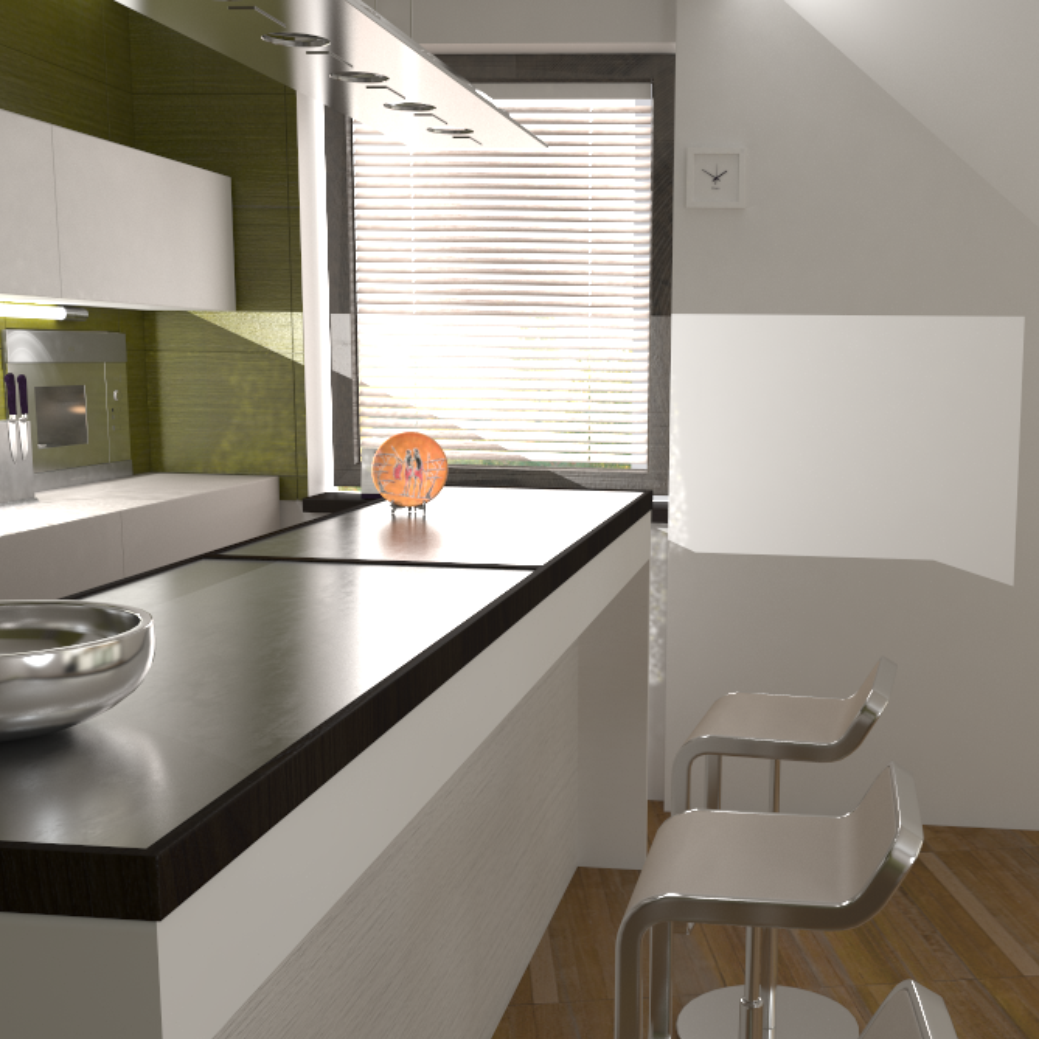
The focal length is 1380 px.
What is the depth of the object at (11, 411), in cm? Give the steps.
Endpoints: (8, 372), (14, 461)
Actual size: about 23.7 cm
Size in pixels = sqrt((14 - 8)^2 + (461 - 372)^2) = 89 px
Depth = focal length * actual size / size in pixels = 1380 * 23.7 / 89 = 367.5 cm
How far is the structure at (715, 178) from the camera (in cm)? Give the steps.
Endpoints: (715, 150), (715, 208)
Actual size: about 18.0 cm
Size in pixels = 208 - 150 = 58 px
Depth = focal length * actual size / size in pixels = 1380 * 18.0 / 58 = 428.3 cm
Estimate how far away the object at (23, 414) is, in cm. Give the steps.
Endpoints: (22, 374), (27, 453)
Actual size: about 21.3 cm
Size in pixels = sqrt((27 - 22)^2 + (453 - 374)^2) = 79 px
Depth = focal length * actual size / size in pixels = 1380 * 21.3 / 79 = 372.1 cm
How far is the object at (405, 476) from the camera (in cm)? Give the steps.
Endpoints: (409, 431), (409, 507)
Actual size: about 18.3 cm
Size in pixels = 507 - 431 = 76 px
Depth = focal length * actual size / size in pixels = 1380 * 18.3 / 76 = 332.3 cm
